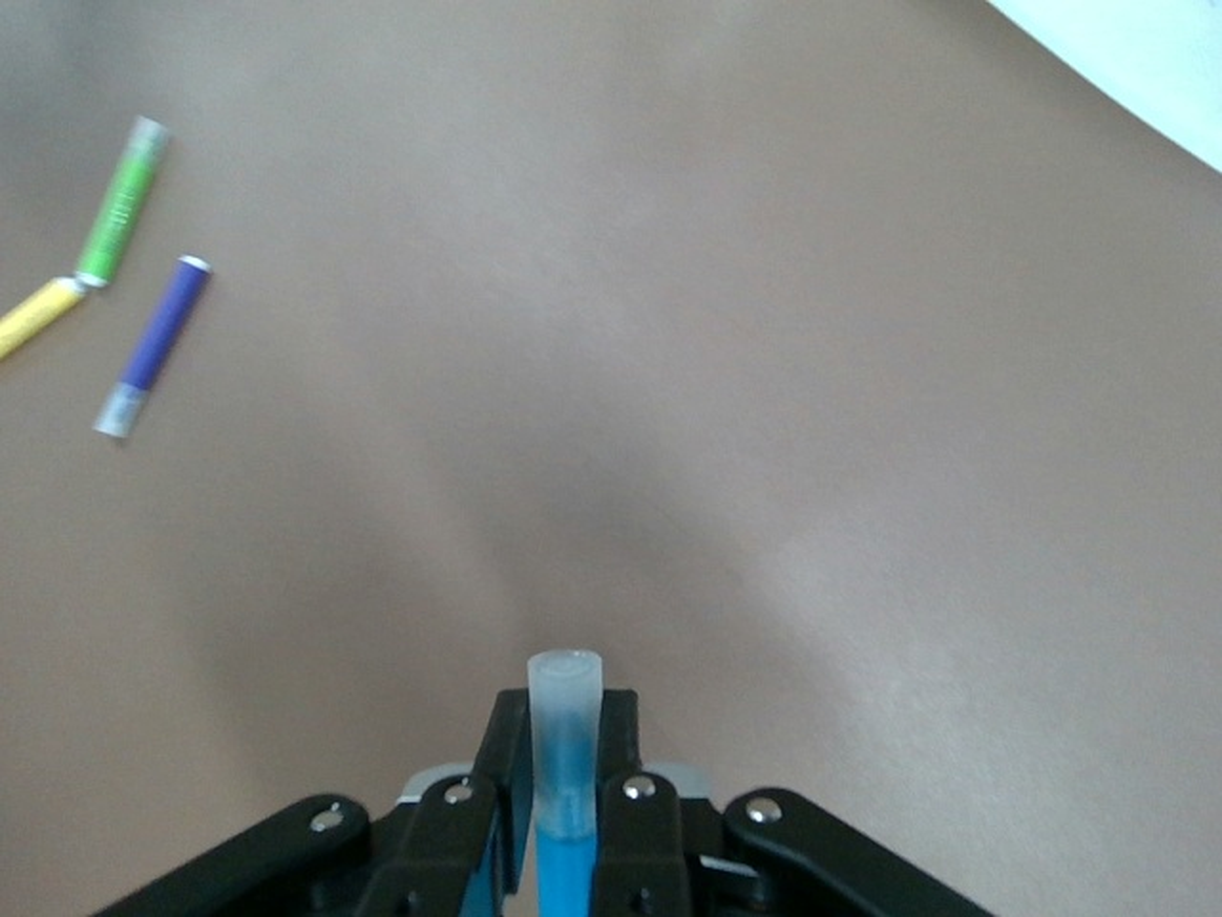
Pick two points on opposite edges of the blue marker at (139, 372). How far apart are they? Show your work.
Physical size: about 13.2 cm
Endpoints: (108, 434), (198, 258)
Size in pixels = sqrt((198 - 108)^2 + (434 - 258)^2) = 198 px
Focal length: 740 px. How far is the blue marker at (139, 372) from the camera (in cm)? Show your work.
Distance = focal length * physical size / size in pixels = 740 * 13.2 / 198 = 49.3 cm
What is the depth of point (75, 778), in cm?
43.7
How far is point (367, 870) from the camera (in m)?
0.108
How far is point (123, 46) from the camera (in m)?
0.593
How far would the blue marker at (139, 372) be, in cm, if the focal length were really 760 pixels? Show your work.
Distance = focal length * physical size / size in pixels = 760 * 13.2 / 198 = 50.7 cm
